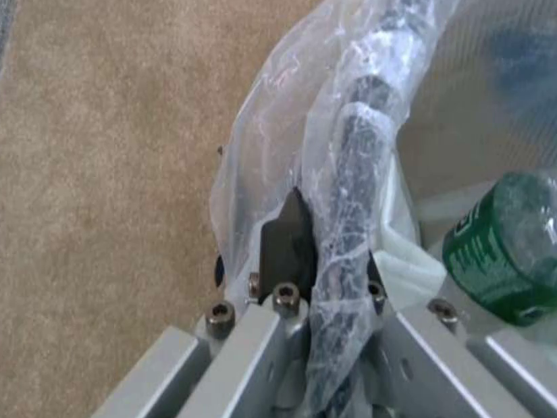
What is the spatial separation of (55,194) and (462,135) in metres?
0.44

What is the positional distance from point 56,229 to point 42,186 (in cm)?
5.0

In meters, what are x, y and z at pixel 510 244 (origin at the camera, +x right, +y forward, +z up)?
(0.121, 0.172, -0.014)

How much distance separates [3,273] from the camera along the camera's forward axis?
364 mm

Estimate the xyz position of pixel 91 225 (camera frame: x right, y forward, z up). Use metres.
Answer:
(-0.227, 0.396, -0.015)

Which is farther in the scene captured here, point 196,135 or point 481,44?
point 196,135

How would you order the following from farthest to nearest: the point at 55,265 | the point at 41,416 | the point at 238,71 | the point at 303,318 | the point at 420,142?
the point at 238,71 → the point at 55,265 → the point at 41,416 → the point at 420,142 → the point at 303,318

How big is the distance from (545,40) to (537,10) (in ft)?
0.04

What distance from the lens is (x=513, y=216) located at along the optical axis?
173 millimetres

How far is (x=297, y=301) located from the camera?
0.10 meters

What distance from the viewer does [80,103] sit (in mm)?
449

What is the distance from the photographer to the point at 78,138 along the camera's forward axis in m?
0.43

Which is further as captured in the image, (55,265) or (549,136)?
(55,265)

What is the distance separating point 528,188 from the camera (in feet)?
0.57

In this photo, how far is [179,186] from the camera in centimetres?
43.0

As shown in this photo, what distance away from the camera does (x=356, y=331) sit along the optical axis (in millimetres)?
95

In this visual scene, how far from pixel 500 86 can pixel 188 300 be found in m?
0.33

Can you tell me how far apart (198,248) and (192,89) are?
0.611 ft

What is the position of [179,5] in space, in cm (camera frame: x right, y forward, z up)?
(-16.0, 53.1, 24.7)

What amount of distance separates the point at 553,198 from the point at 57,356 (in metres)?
0.43

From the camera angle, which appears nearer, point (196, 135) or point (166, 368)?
point (166, 368)

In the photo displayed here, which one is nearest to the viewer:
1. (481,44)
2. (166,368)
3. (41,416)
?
(166,368)

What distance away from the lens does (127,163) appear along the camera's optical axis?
429mm
